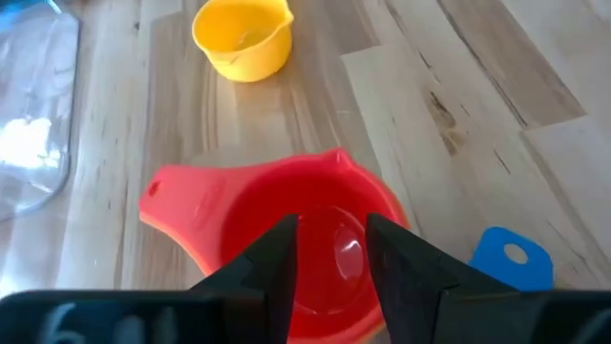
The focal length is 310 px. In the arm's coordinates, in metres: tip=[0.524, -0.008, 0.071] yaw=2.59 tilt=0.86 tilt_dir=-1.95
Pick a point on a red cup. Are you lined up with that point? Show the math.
Red cup: pixel (213, 206)
Going straight down, the gripper lands at: (348, 262)
Offset right in the image ≈ -0.059 m
Offset up in the image ≈ 0.020 m
Image right, in the arm's axes = (cos(yaw), sin(yaw)) = (cos(2.59), sin(2.59)) = (-0.852, 0.524)
Image up, in the arm's axes = (-sin(yaw), cos(yaw)) = (-0.524, -0.852)
Move = offset right * image right + offset up * image up = -0.059 * (-0.852, 0.524) + 0.020 * (-0.524, -0.852) = (0.040, -0.048) m
New position = tip + move = (0.524, -0.008) + (0.040, -0.048) = (0.564, -0.056) m
Distance to move = sqrt(0.040^2 + (-0.048)^2) = 0.062 m
Lined up (within 0.02 m)? 0.062 >= 0.02, so no
